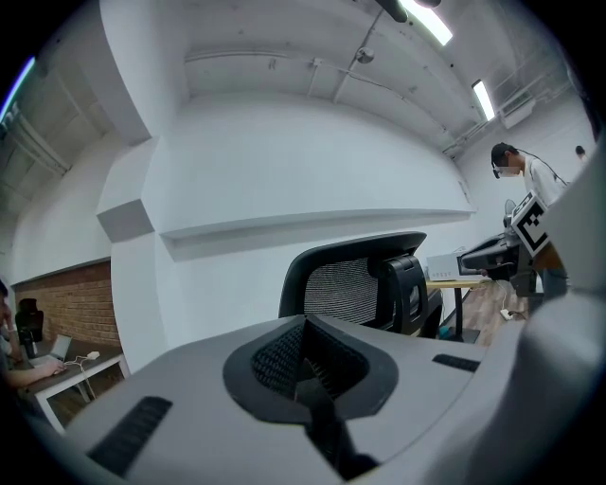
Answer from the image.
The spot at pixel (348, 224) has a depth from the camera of 112.5 cm.
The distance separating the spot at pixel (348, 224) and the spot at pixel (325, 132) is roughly 91.4 cm.
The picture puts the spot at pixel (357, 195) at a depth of 105.9 cm.
